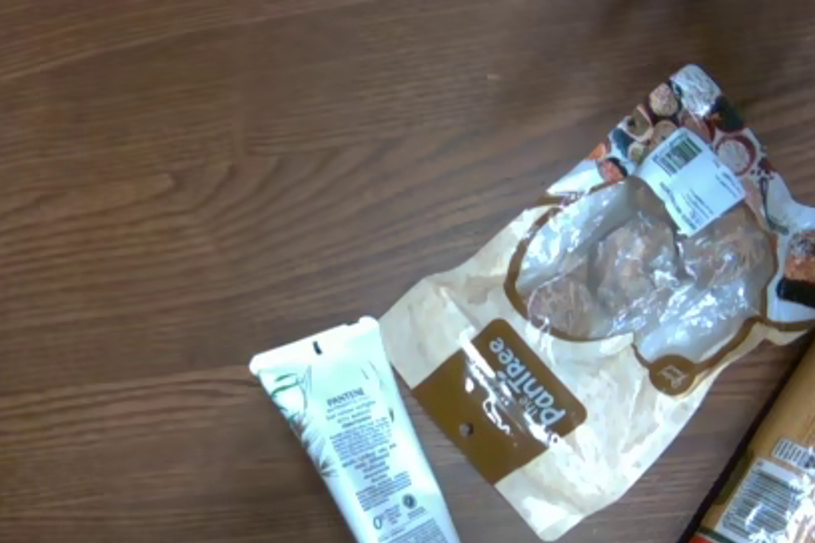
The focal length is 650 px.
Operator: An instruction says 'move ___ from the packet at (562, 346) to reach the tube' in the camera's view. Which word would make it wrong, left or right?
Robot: Right
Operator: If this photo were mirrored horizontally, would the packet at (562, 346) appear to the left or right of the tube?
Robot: Left
